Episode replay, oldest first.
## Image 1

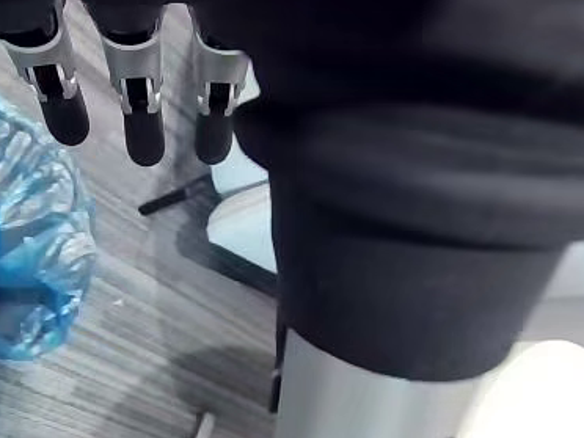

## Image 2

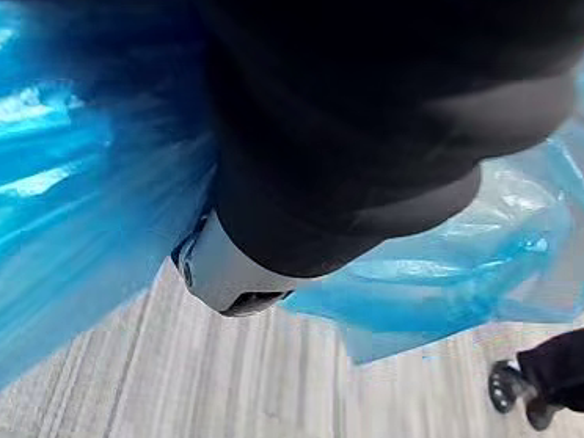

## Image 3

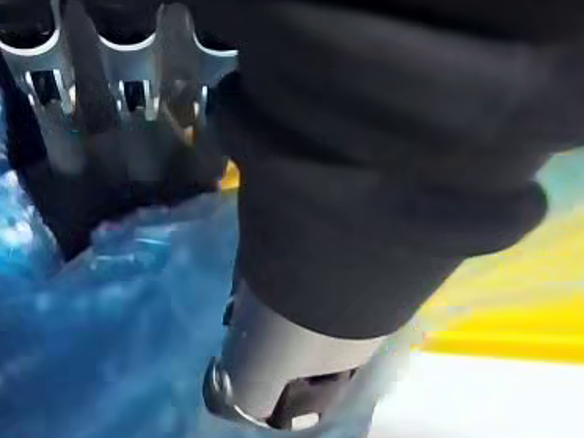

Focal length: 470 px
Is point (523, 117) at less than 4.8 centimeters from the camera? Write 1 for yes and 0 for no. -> 0
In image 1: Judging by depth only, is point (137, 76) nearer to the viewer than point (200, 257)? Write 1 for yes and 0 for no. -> 1
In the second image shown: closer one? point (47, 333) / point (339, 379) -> point (47, 333)
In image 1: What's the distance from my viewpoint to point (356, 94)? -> 6.2 centimeters
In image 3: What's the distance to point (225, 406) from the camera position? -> 14.6 centimeters
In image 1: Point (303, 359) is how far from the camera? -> 8.2 centimeters
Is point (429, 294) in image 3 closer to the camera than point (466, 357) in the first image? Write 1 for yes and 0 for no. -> 0
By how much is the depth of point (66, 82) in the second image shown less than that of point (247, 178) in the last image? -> 2.1 centimeters
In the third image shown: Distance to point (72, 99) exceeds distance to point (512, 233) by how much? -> 5.1 centimeters
